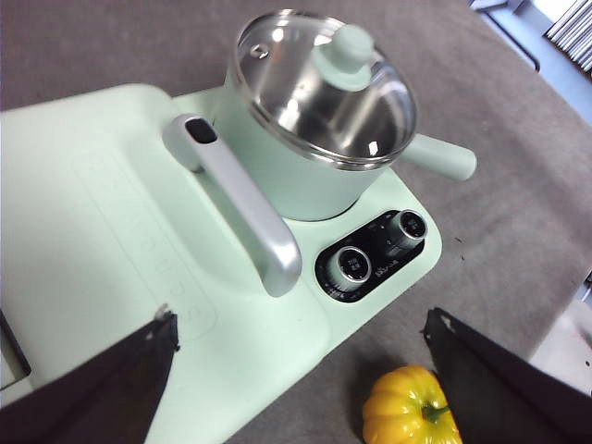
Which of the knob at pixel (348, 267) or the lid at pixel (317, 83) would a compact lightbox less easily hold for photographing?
the lid
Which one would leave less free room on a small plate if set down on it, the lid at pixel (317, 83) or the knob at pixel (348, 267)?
the lid
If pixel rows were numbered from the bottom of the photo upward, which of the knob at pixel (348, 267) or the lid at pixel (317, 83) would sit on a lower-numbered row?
the knob
